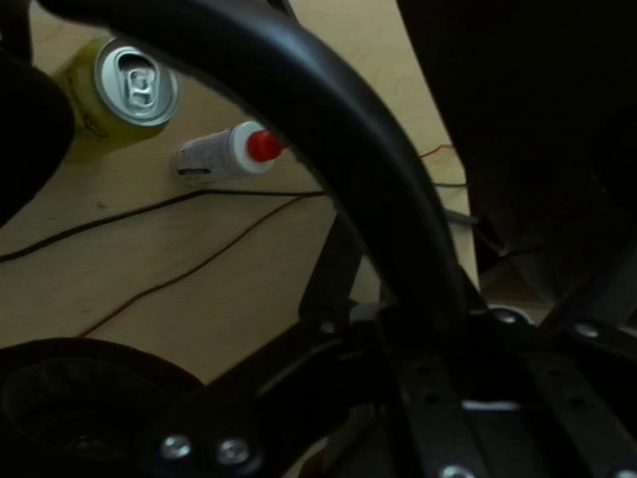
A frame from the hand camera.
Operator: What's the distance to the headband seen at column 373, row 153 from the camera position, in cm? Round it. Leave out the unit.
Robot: 9
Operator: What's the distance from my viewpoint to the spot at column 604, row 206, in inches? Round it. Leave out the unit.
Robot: 18
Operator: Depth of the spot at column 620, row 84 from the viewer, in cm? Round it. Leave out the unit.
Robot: 37
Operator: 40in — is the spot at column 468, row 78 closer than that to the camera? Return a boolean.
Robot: True
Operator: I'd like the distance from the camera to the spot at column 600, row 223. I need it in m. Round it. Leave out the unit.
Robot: 0.47
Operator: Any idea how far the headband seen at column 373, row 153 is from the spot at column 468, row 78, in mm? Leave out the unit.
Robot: 391
